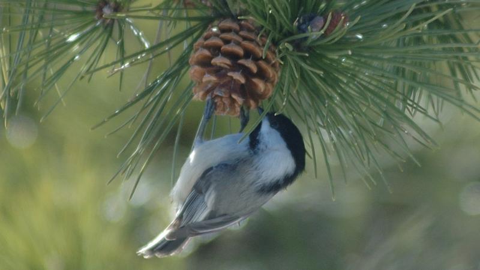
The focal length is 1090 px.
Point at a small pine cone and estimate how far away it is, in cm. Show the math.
Position in the image: (233, 67)
Edges: (221, 21), (239, 113)
Apparent size = √((239 − 221)² + (113 − 21)²) = 94 px
Actual size ≈ 4.3 cm
Distance from the camera = focal length × actual size / apparent size = 1090 × 4.3 / 94 = 49.9 cm
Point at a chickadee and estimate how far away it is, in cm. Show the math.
Position in the image: (229, 180)
Edges: (138, 254), (295, 126)
Apparent size = √((295 − 138)² + (254 − 126)²) = 203 px
Actual size ≈ 11.8 cm
Distance from the camera = focal length × actual size / apparent size = 1090 × 11.8 / 203 = 63.4 cm
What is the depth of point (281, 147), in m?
0.613
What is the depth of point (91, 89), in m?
0.780
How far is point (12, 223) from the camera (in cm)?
58.8
